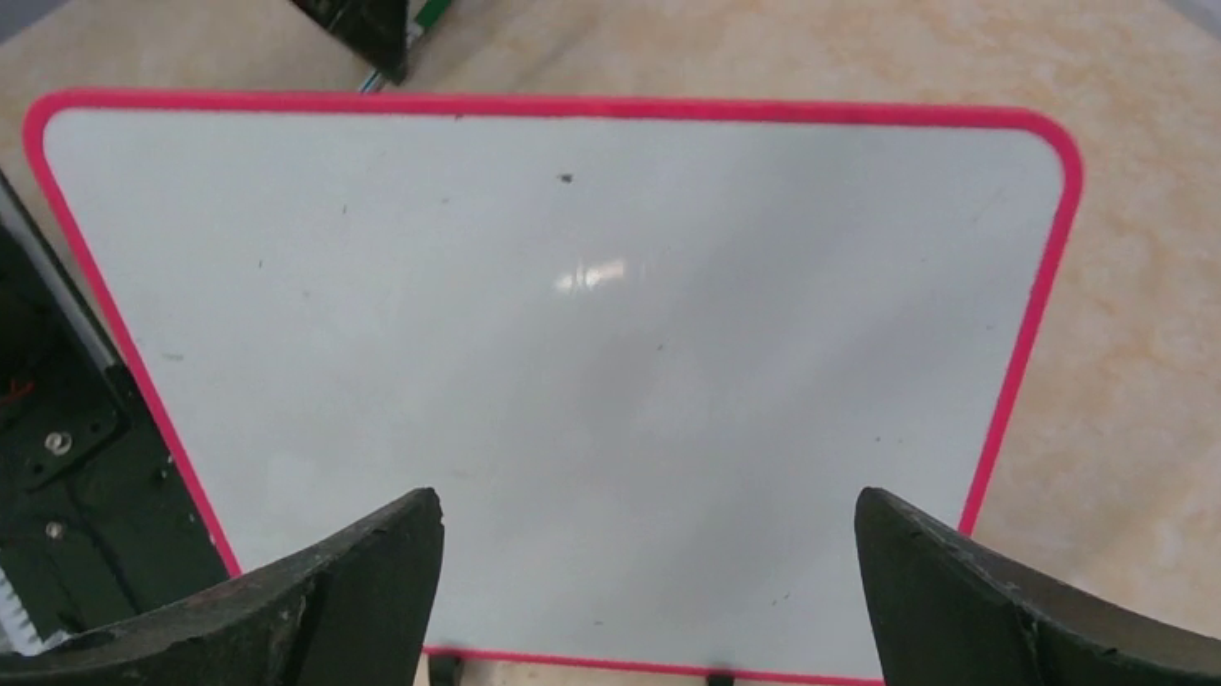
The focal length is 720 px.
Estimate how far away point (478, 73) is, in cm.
51.1
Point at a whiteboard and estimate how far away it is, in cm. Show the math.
Location: (547, 379)
Opposite edges: (146, 397), (1008, 416)
Apparent size = sqrt((1008 - 146)^2 + (416 - 397)^2) = 862 px
Real size: about 34.8 cm
Depth = focal length * real size / apparent size = 720 * 34.8 / 862 = 29.1 cm
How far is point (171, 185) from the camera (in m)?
0.244
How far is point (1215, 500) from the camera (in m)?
0.402
